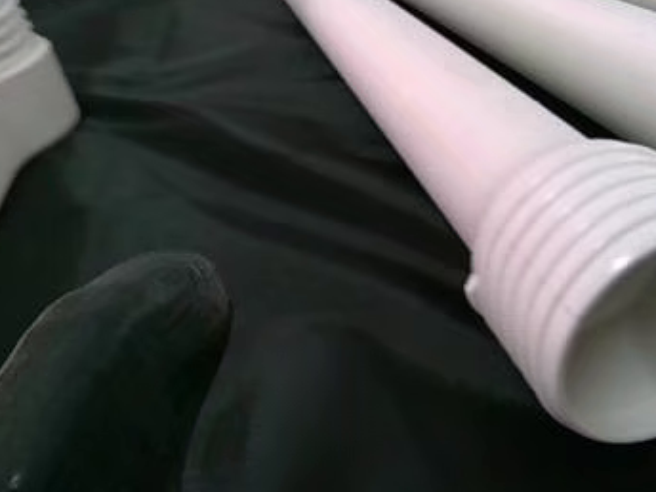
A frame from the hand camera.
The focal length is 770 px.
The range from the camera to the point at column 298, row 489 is 0.159 m.
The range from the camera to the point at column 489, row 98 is 0.182 m.
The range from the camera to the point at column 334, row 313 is 0.198 m.
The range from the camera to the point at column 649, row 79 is 0.177 m.
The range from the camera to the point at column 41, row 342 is 0.076 m.
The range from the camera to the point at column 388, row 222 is 0.226 m.
